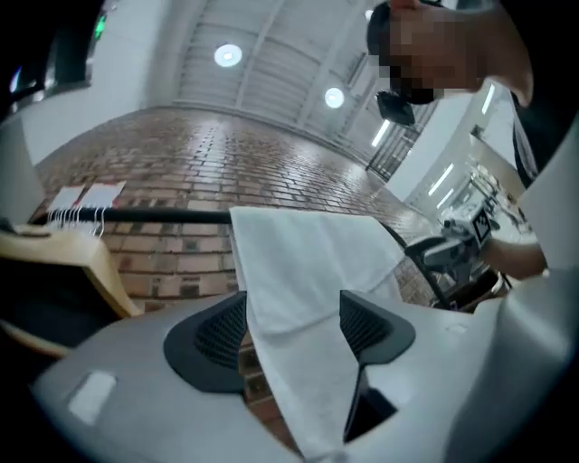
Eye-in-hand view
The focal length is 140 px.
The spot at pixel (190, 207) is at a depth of 0.41 m.
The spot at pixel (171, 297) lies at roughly 0.23 m from the camera.
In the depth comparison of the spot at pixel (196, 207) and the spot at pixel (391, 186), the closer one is the spot at pixel (196, 207).
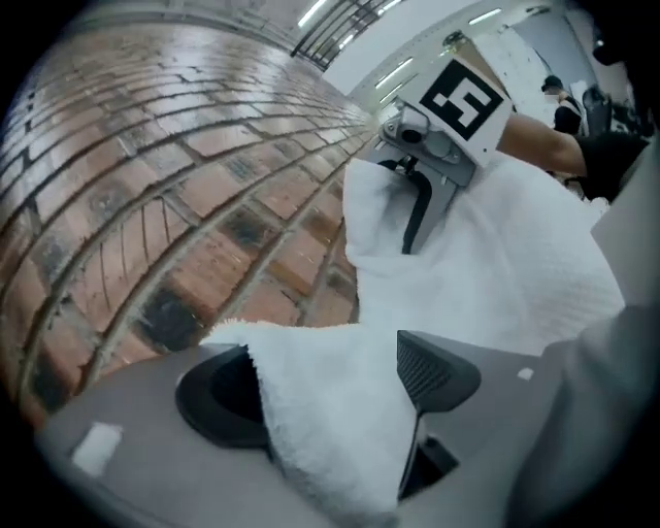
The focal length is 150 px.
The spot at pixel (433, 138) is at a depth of 0.11 m.
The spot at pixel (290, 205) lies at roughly 0.18 m from the camera.
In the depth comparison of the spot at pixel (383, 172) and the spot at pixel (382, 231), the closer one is the spot at pixel (383, 172).
